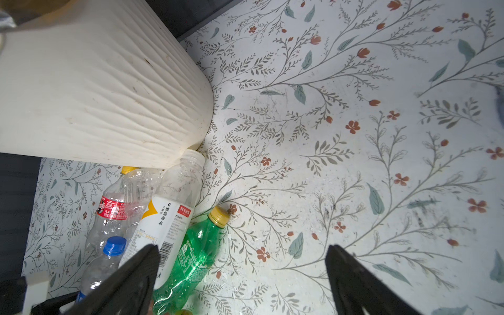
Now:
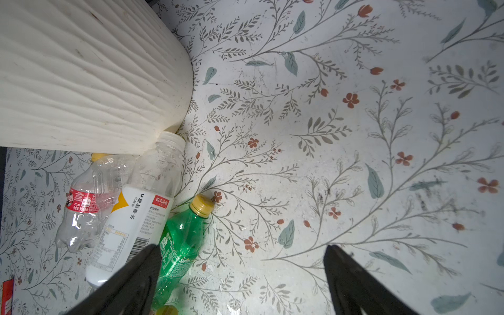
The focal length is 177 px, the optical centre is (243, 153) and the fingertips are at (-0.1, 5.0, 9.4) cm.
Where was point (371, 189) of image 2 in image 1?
[373, 206]
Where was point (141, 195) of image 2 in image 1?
[168, 204]
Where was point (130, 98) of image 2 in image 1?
[165, 122]
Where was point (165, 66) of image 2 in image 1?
[193, 95]
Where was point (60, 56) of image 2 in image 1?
[122, 92]
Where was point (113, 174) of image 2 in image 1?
[141, 185]
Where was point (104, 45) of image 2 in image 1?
[151, 82]
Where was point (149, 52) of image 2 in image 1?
[182, 85]
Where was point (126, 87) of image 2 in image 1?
[163, 113]
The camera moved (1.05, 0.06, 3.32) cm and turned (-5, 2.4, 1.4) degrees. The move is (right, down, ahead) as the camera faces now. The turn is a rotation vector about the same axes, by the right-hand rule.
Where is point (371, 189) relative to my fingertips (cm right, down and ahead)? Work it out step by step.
Match in image 1: (373, 206)
Lens distortion: small
Without the rotation = (373, 206) rotated by (5, -2.4, -1.4) degrees = (360, 185)
Parallax in x = 360 − 371 = -11 px
Pixels from centre = 360 − 243 = 117 px
Depth = (focal length × move right − pixels from centre × move ahead) ÷ parallax = (177 × 1.05 − 117 × 3.32) ÷ (-11) = (185.85 − 388.44) ÷ (-11) = -202.59 ÷ (-11) = 18.4 cm
Right of the camera ≈ 13.5 cm
Down from the camera ≈ 3.5 cm
Offset = (right, down, depth) − fingertips = (13.5, 3.5, 18.4) − (-0.1, 5.0, 9.4) = (13.6, -1.5, 9.0) cm
Between the fingers? no
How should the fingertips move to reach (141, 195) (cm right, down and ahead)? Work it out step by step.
Match in image 1: (168, 204)
Lens distortion: small
Without the rotation = (168, 204) rotated by (5, -2.4, -1.4) degrees = (162, 190)
Parallax in x = 162 − 141 = 21 px
Pixels from centre = 162 − 243 = -81 px
Depth = (focal length × move right − pixels from centre × move ahead) ÷ parallax = (177 × 1.05 − (-81) × 3.32) ÷ 21 = (185.85 − (-268.92)) ÷ 21 = 454.77 ÷ 21 = 21.7 cm
Right of the camera ≈ -12.5 cm
Down from the camera ≈ 4.8 cm
Offset = (right, down, depth) − fingertips = (-12.5, 4.8, 21.7) − (-0.1, 5.0, 9.4) = (-12.4, -0.2, 12.3) cm
Between the fingers? no
